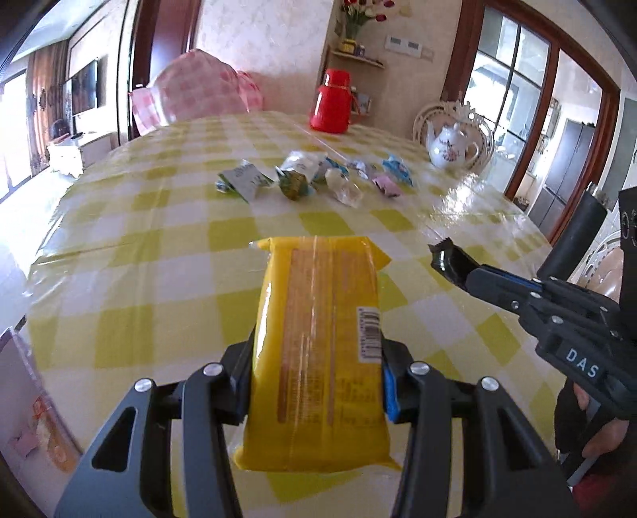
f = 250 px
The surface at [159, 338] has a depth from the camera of 15 cm.
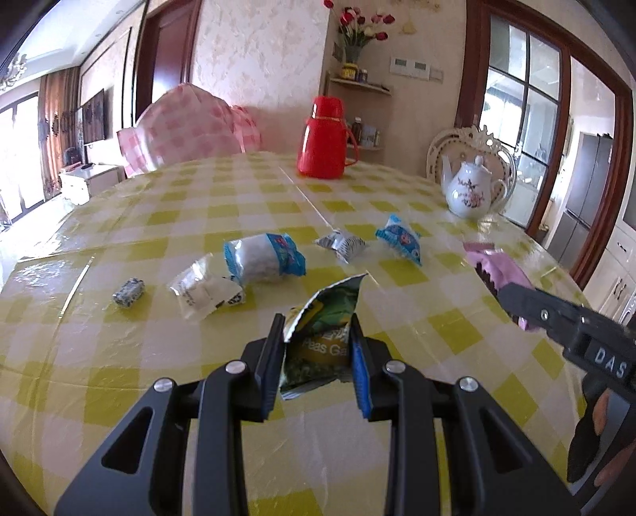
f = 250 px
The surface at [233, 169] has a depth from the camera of 66 cm.
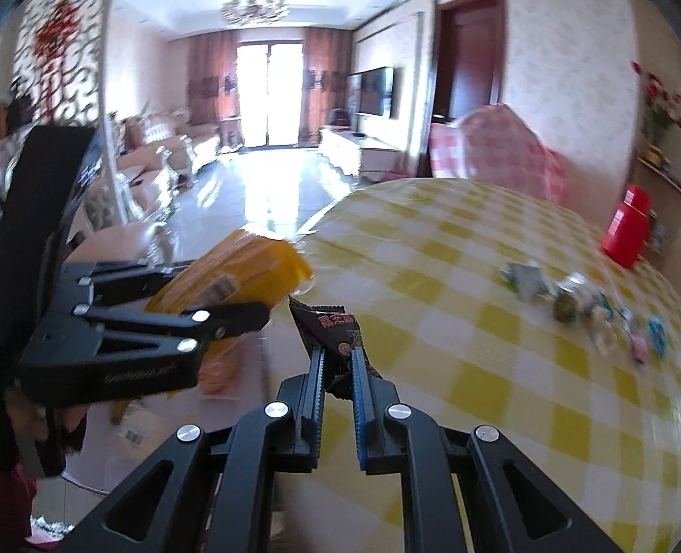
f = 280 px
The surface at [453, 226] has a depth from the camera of 52 cm.
